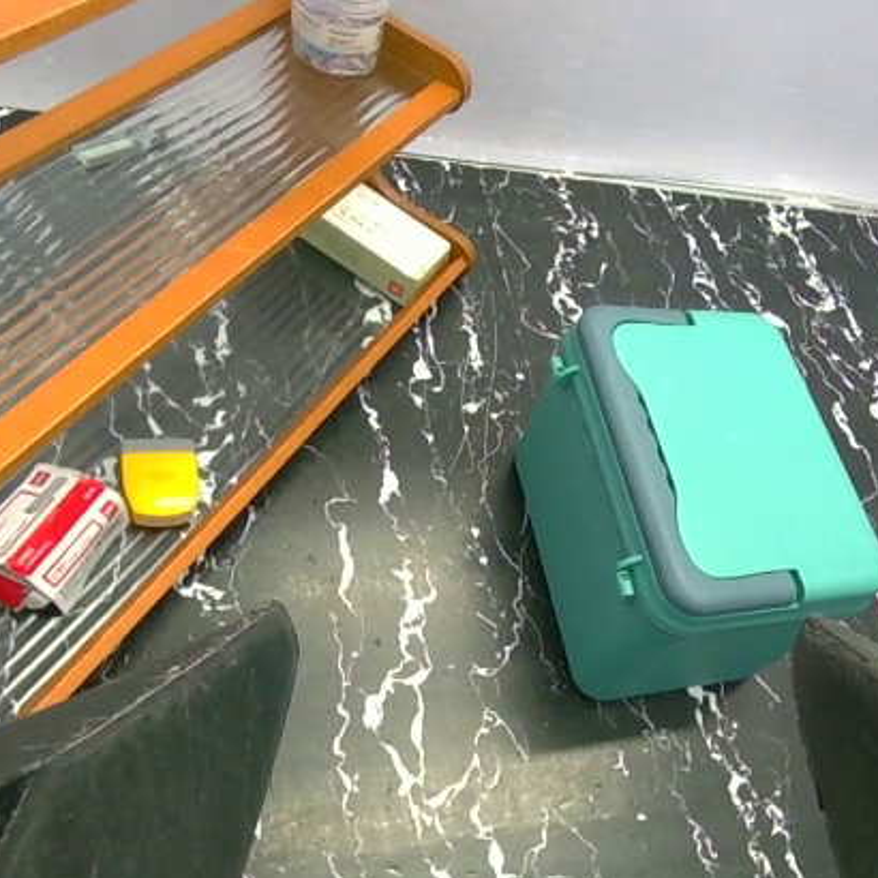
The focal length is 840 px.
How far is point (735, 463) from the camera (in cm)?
48.5
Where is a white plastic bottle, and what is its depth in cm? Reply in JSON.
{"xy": [339, 33], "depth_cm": 52.7}
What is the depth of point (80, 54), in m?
0.639
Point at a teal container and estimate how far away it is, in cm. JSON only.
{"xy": [701, 523], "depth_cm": 45.3}
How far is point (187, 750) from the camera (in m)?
0.106
